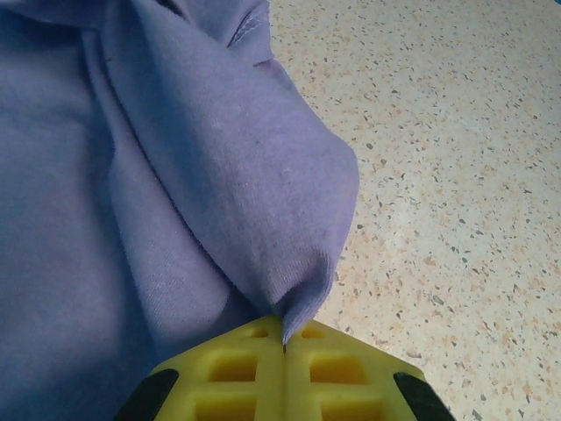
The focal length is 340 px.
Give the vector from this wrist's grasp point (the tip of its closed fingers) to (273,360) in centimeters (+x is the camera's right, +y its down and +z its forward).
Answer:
(-0.3, -0.4, -2.6)

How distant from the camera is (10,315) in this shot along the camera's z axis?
90 mm

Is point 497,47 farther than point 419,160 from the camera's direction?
Yes

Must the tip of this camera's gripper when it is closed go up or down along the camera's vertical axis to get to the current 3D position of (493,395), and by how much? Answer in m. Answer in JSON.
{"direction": "down", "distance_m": 0.035}

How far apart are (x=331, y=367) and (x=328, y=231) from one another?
3.6 cm

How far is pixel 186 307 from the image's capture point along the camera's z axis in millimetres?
99

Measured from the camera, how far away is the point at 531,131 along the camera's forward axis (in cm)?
22.1

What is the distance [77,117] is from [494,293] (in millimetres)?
183

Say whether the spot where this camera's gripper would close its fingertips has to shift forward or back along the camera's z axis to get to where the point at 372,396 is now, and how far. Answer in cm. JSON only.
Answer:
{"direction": "back", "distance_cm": 3.6}

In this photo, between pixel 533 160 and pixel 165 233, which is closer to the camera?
pixel 165 233

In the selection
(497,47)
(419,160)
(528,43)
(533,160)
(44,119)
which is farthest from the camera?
(528,43)

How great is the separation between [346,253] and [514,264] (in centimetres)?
8.9

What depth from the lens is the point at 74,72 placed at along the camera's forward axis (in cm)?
13.1

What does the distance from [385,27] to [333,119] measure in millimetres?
104

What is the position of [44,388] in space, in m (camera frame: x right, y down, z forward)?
(-0.061, 0.046, 0.088)

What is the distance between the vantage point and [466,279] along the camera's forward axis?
0.148m

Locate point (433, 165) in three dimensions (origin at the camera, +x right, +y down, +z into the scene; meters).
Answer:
(0.079, -0.023, 0.175)

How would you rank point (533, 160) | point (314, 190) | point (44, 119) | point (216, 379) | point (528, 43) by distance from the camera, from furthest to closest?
point (528, 43)
point (533, 160)
point (44, 119)
point (314, 190)
point (216, 379)

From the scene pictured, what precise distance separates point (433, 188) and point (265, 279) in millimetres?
115

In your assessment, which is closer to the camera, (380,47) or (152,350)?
(152,350)

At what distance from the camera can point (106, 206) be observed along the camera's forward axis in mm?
113

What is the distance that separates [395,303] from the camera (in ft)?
0.430

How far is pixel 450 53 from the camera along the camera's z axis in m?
0.234

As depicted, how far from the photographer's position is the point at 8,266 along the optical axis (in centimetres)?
9.5

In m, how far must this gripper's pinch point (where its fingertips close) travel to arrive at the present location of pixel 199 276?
0.031

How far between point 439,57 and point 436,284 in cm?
16.5

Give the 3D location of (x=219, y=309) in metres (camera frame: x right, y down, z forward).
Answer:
(-0.018, 0.030, 0.102)
